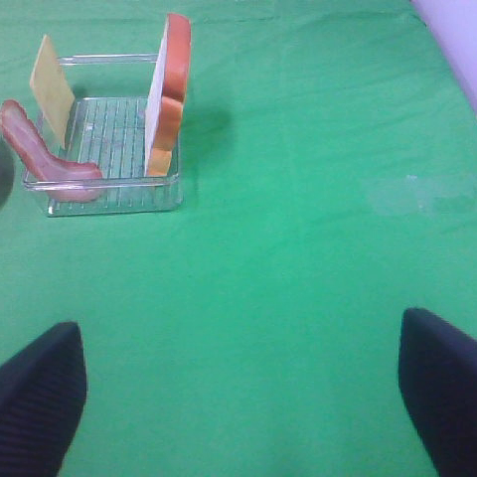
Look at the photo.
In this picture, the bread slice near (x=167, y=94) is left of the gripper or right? Left.
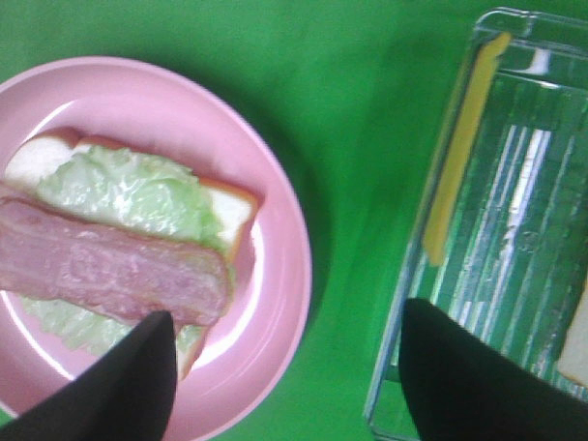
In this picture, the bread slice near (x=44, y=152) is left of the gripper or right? Left.
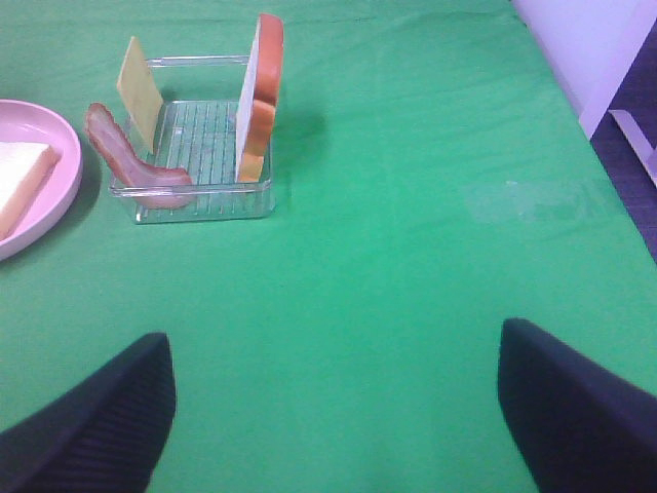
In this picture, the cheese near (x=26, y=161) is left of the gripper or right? Left.
